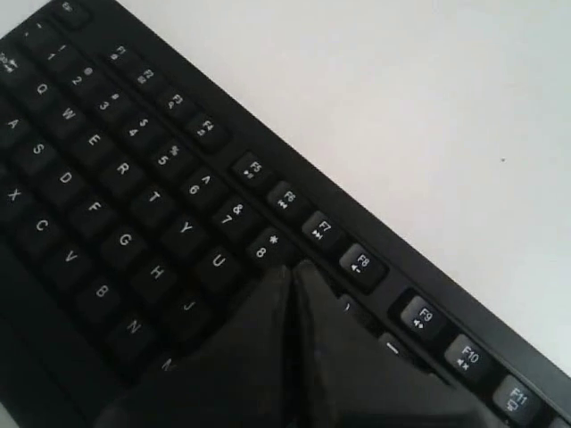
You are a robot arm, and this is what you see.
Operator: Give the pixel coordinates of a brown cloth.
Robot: I'd need a view that shows the brown cloth, and this one doesn't.
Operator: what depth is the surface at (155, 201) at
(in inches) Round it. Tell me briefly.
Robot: Maybe 7 in.
